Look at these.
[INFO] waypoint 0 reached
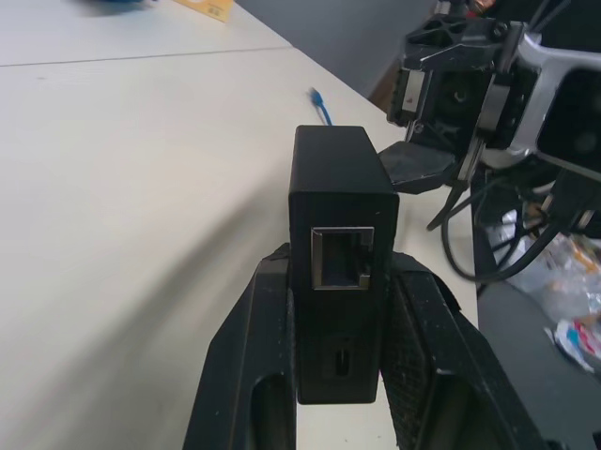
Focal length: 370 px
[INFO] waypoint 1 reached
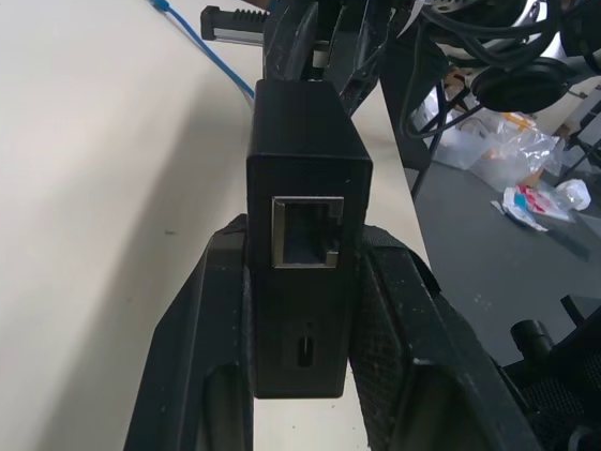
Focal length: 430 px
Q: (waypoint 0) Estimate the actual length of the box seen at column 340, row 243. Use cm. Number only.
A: 7.4
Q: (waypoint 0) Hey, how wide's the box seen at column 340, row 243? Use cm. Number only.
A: 1.9
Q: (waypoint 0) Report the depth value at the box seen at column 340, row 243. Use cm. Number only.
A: 7.1
